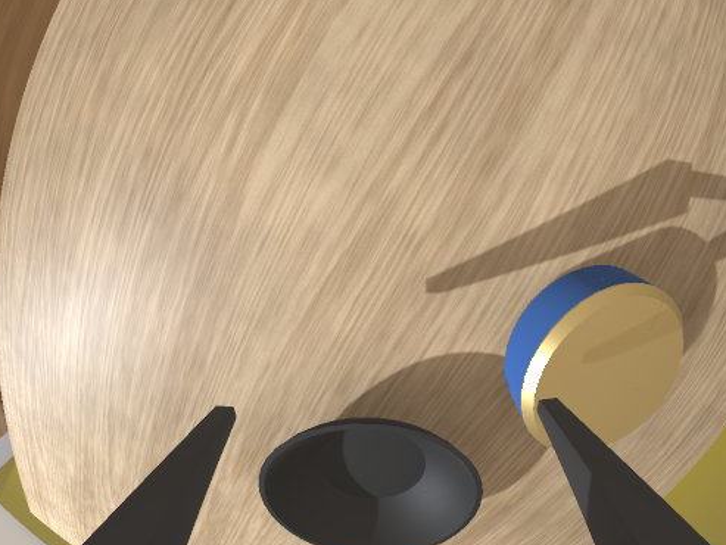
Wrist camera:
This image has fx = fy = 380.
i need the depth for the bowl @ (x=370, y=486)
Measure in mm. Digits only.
190
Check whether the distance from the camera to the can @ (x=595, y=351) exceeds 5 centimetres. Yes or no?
yes
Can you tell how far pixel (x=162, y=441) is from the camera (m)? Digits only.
0.200
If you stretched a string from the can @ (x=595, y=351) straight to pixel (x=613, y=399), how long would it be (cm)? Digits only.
3.1
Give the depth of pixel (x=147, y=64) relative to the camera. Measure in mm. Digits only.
136
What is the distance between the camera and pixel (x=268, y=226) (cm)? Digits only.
15.4
